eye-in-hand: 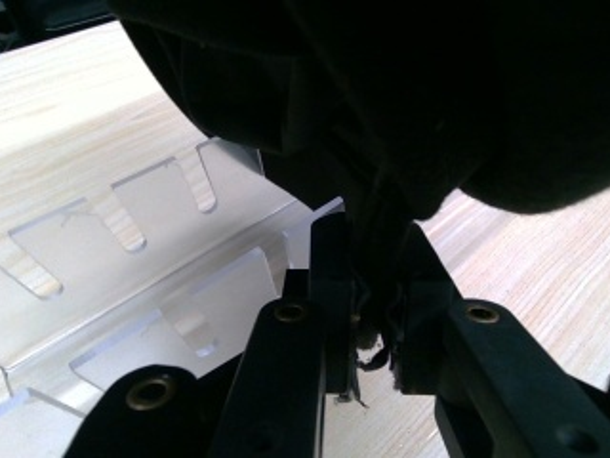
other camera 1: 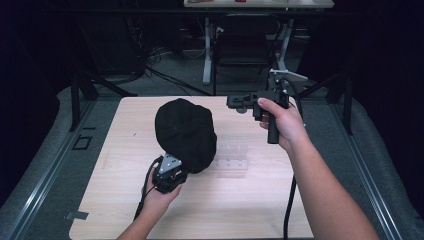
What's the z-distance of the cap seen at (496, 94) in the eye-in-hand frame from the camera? approx. 5.4 cm
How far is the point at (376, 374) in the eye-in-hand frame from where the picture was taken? approx. 18.8 cm
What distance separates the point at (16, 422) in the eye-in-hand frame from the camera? approx. 11.8 cm
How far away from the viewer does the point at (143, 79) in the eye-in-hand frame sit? approx. 35.2 cm
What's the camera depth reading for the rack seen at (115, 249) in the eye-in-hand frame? approx. 18.7 cm
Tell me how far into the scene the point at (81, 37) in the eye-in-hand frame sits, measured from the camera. approx. 40.1 cm
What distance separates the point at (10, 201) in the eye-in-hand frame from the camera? approx. 26.4 cm
